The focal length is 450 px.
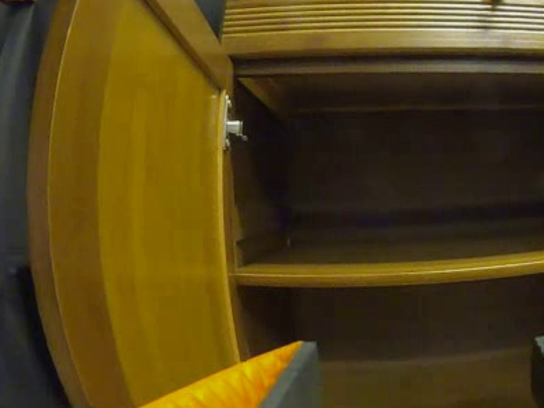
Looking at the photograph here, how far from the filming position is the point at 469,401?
57.3 centimetres

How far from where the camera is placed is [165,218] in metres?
0.265

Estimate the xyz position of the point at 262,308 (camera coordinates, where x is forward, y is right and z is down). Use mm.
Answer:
(519, -18, 142)

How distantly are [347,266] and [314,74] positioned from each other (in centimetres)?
22.1

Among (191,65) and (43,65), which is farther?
(191,65)

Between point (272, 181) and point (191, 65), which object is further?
point (272, 181)

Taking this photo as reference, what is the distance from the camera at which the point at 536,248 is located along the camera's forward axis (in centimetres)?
42.3

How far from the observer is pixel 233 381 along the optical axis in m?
0.129

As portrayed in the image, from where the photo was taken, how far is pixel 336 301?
756 mm

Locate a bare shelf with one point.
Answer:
[470, 258]

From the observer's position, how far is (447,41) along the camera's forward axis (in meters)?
0.363

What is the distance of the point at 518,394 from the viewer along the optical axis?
1.815 feet

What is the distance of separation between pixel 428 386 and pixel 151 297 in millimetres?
598

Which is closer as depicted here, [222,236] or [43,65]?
[43,65]

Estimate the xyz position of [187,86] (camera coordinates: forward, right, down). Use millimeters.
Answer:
(300, -64, -90)

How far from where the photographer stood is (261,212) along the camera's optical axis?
552 millimetres

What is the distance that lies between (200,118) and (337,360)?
0.611m

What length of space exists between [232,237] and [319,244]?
0.834 feet

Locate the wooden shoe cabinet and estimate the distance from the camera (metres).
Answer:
[463,8], 0.360 metres
